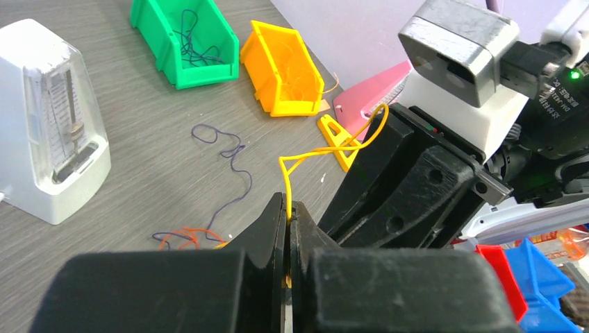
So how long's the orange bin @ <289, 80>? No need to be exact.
20 centimetres
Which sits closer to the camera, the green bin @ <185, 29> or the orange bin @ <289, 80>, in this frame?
the green bin
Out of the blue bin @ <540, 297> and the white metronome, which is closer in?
the white metronome
